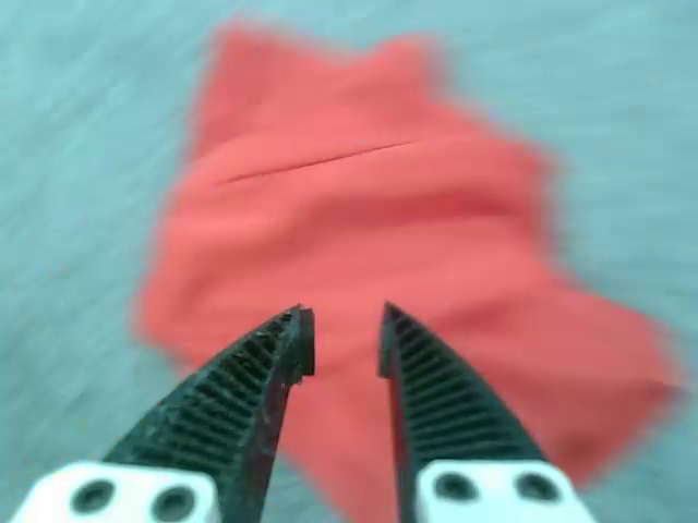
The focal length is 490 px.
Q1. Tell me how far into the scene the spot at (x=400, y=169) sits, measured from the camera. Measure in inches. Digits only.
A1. 9.1

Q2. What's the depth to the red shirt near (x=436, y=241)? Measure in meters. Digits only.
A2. 0.234

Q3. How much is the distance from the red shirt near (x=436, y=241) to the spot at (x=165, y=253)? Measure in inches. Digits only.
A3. 5.0

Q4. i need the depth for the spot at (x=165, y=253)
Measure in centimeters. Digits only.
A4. 22.8

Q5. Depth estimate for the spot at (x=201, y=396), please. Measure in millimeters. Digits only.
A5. 96

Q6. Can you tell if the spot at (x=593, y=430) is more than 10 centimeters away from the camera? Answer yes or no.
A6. yes

